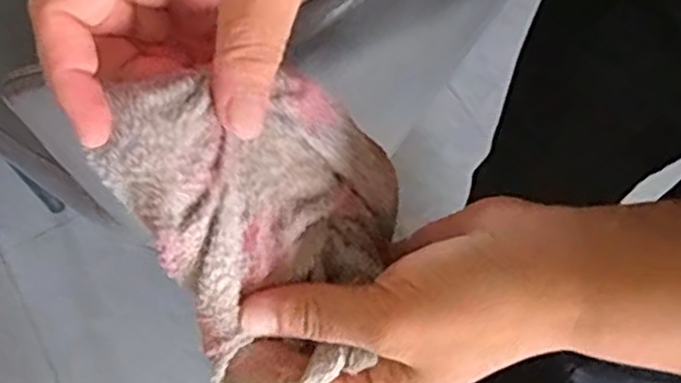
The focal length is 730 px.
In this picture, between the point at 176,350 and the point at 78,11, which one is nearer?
the point at 78,11

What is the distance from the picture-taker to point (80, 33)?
0.213 metres

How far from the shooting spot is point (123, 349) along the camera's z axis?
105.1 cm

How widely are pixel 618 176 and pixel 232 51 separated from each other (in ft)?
2.121

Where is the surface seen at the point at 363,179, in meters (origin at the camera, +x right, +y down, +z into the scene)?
(0.008, -0.005, 0.288)

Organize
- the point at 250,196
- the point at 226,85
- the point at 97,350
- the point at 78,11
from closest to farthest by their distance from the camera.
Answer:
the point at 78,11, the point at 226,85, the point at 250,196, the point at 97,350

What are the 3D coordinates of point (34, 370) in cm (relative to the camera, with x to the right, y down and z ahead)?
(-48.3, 28.2, 108.7)

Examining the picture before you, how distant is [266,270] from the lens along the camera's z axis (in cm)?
26.9

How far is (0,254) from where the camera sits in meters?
1.150

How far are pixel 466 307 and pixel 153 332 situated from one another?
0.904m

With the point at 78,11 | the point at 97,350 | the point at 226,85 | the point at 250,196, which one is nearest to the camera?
the point at 78,11

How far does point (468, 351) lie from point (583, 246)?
0.056 meters

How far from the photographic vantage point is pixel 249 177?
0.833 feet

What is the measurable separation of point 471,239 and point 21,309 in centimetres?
101.5

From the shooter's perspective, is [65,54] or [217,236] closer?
[65,54]

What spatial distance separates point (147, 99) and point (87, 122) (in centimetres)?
2.0

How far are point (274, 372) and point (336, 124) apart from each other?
98mm

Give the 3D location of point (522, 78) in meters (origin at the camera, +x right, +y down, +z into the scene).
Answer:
(0.161, -0.101, 0.687)

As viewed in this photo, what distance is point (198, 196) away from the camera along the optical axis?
24.0 centimetres

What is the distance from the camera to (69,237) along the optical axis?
114.0cm

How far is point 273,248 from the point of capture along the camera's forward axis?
10.51 inches

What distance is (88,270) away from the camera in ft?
3.638
